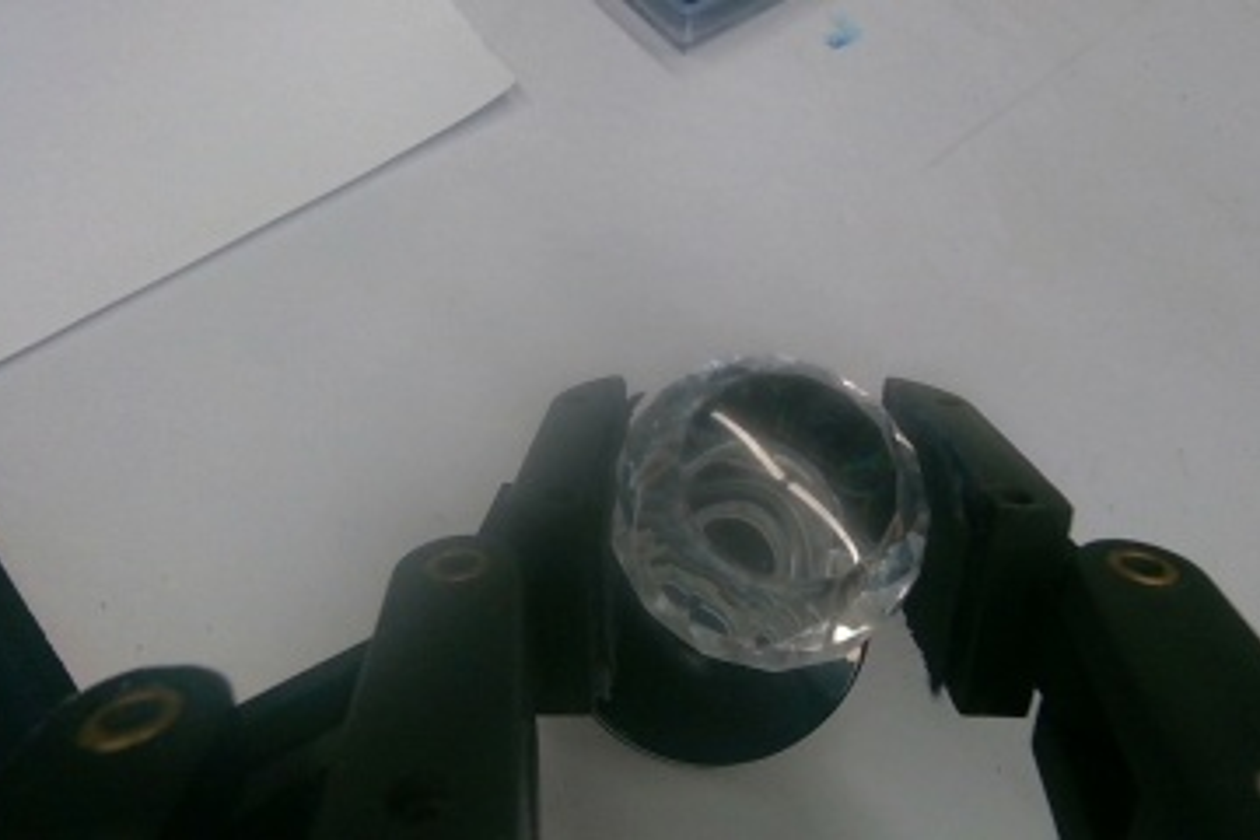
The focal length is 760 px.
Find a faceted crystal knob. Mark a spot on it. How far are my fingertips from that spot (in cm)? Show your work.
Where the fingertips would meet: pixel (751, 463), depth ≈ 11.2 cm
Faceted crystal knob: pixel (771, 516), depth ≈ 8.9 cm
Forward = object depth − fingertip depth = 8.9 − 11.2 = -2.3 cm
Right of the fingertips ≈ 0.1 cm
Down from the fingertips ≈ 0.5 cm
Total distance = √(forward² + right² + down²) = √((-2.3)² + 0.1² + 0.5²) = 2.4 cm
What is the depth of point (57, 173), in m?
0.170
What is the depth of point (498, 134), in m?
0.186
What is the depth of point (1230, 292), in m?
0.191
